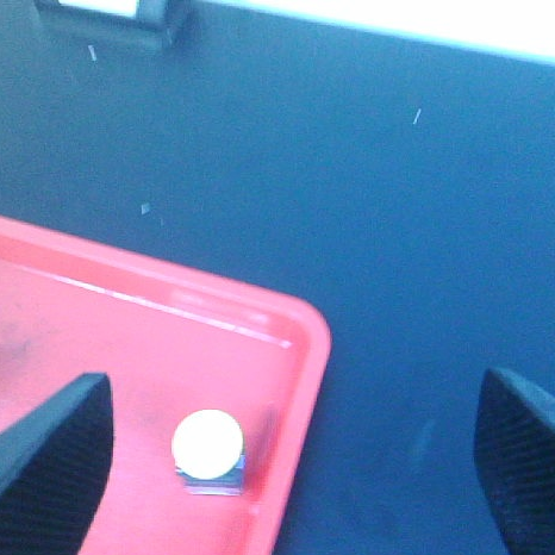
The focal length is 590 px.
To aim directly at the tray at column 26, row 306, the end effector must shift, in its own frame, down.
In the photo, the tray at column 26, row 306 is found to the left of the gripper.
